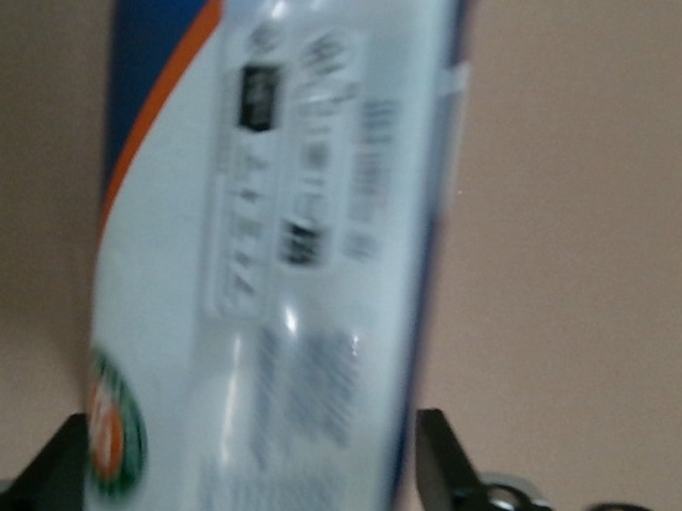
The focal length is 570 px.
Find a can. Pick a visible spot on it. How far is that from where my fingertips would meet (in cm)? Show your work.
Where the fingertips would meet: at (258, 425), depth: about 16.4 cm
Can: at (289, 72), depth: about 10.7 cm
Ahead = object depth - fingertip depth = 10.7 - 16.4 = -5.7 cm
Right of the fingertips: about 1.0 cm
Down from the fingertips: about -8.8 cm
Total distance = sqrt(ahead^2 + right^2 + down^2) = sqrt((-5.7)^2 + 1.0^2 + (-8.8)^2) = 10.5 cm
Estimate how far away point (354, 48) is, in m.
0.110
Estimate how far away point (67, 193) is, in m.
0.171
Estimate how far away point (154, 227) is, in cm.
10.9
